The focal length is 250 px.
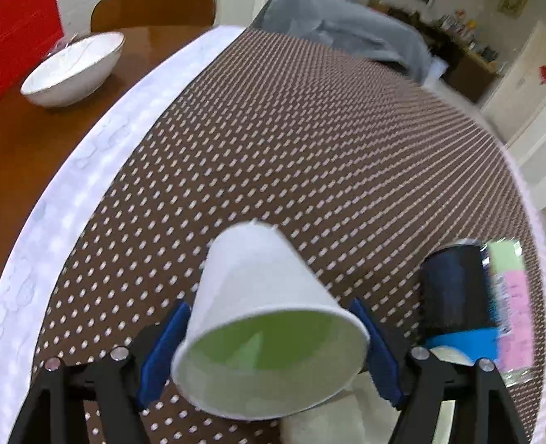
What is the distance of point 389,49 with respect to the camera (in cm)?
54.5

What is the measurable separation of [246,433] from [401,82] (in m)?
0.565

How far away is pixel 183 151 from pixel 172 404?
0.687 feet

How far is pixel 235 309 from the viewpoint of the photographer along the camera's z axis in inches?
2.97

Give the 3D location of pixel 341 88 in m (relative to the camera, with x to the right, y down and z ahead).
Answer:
(0.101, -0.196, 0.327)

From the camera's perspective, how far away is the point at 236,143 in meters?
0.234

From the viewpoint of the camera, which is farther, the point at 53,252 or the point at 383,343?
the point at 53,252

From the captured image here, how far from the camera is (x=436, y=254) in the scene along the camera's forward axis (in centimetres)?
17.0

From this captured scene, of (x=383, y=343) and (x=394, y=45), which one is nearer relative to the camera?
(x=383, y=343)

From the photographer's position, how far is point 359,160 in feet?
0.837

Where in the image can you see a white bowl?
(72, 69)

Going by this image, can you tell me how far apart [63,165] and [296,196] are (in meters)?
0.240

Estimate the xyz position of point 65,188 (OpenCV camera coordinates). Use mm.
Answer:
(-197, -34, 180)

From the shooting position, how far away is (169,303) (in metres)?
0.155

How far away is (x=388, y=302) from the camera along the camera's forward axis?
0.182 metres

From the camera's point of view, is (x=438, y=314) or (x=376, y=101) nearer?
(x=438, y=314)

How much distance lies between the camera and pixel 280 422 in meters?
0.128

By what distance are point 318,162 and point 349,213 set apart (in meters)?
0.060
